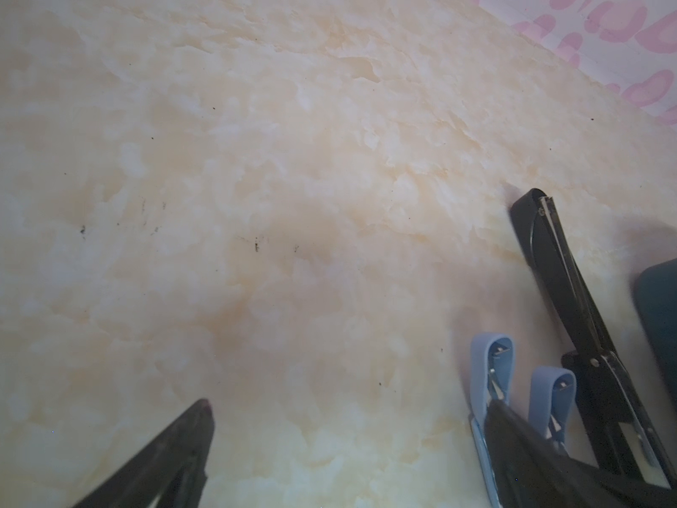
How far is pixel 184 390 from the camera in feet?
0.51

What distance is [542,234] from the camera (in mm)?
249

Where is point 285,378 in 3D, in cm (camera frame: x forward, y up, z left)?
(17.2, -7.0, 3.2)

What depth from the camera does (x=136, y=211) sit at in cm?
17.8

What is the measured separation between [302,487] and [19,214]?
210 millimetres

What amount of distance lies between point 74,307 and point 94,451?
0.221ft

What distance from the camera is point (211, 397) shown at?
0.520ft

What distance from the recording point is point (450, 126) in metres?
0.29

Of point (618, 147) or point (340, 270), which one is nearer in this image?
point (340, 270)

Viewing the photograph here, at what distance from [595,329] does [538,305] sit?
0.04 metres

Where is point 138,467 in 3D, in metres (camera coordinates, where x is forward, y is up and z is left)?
(0.068, -0.047, 0.047)

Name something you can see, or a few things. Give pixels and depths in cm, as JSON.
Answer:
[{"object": "staplers", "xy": [490, 365], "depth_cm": 17.9}]

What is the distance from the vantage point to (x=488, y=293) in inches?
9.36

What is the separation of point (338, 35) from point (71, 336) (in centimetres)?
31.1

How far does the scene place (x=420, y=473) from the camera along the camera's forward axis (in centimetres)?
17.7

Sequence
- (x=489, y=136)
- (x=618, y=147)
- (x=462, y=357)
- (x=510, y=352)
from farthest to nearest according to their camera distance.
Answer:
(x=618, y=147), (x=489, y=136), (x=462, y=357), (x=510, y=352)

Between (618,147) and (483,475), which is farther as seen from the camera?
(618,147)

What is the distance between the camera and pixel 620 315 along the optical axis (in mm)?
276
